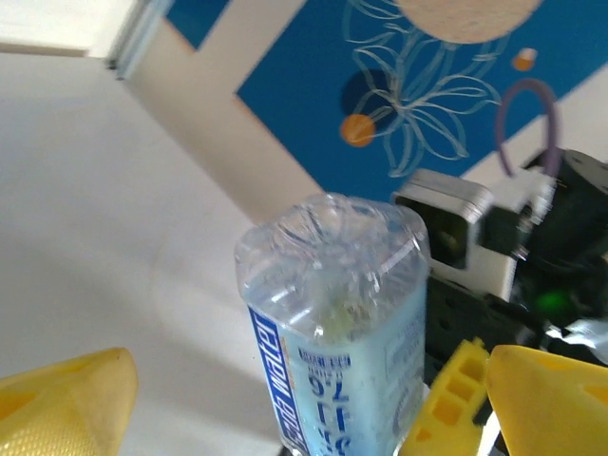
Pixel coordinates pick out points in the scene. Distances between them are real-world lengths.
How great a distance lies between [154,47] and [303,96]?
34.4 centimetres

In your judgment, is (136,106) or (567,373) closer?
(567,373)

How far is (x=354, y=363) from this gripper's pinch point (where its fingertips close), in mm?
23

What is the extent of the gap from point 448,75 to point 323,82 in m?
0.217

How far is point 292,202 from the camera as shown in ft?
2.588

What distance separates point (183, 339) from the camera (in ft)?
1.588

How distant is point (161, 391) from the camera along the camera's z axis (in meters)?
0.423

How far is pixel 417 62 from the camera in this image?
625 millimetres

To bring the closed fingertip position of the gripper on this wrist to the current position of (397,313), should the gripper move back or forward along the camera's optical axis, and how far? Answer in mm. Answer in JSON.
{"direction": "forward", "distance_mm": 20}

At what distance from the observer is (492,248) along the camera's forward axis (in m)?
0.181

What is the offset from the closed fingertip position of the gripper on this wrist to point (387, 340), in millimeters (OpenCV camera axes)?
(24, 0, 21)

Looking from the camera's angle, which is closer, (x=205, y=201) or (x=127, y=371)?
(x=127, y=371)

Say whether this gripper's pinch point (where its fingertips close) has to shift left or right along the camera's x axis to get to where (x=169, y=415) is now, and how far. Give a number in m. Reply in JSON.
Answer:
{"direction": "left", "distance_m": 0.152}

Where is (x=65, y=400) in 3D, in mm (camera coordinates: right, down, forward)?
(-45, 32, 69)

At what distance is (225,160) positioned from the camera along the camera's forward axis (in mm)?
808

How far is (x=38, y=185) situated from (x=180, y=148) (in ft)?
0.971

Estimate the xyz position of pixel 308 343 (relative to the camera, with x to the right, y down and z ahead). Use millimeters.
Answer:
(1, 34, 111)

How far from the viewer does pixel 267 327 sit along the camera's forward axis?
12.3 cm

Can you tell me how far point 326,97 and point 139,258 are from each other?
431 millimetres

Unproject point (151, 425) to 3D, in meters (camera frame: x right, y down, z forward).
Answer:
(-0.163, 0.211, 0.395)

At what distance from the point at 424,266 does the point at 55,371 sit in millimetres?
104

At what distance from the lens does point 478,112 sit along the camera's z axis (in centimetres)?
61.9

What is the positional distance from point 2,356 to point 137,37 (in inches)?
25.91

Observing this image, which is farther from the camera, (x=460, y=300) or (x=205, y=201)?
(x=205, y=201)

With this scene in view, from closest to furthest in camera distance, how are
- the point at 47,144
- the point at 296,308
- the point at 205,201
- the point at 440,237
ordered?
the point at 296,308, the point at 440,237, the point at 47,144, the point at 205,201

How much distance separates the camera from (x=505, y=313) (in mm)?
190

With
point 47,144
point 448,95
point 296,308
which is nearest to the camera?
point 296,308
